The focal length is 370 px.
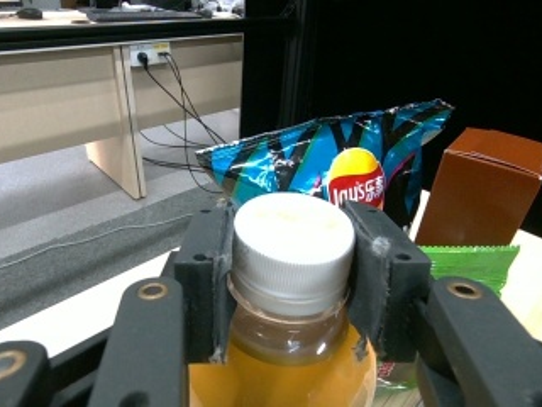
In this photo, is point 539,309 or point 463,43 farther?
point 463,43

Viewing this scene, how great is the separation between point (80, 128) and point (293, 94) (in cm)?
81.1

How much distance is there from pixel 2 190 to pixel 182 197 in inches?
33.16

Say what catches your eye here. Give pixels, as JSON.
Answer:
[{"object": "white cap", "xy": [292, 243]}]

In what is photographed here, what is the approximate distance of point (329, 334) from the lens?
8.1 centimetres

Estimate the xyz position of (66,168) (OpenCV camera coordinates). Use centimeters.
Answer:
(-107.1, -18.2, 187.1)

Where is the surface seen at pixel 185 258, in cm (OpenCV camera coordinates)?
(-1.7, 1.1, 7.2)

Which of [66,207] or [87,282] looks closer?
[87,282]

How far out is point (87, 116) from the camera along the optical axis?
1344mm

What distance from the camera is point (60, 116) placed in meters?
1.278

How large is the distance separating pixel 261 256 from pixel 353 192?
16.2 centimetres

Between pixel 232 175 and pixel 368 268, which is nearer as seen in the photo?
pixel 368 268

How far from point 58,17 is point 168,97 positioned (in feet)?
1.559

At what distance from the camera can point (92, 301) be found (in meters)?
0.346

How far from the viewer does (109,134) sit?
1.437 m

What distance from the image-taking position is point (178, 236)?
4.876ft

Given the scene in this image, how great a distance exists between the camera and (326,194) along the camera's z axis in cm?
21.3

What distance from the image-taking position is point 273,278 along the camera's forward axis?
7.2 cm
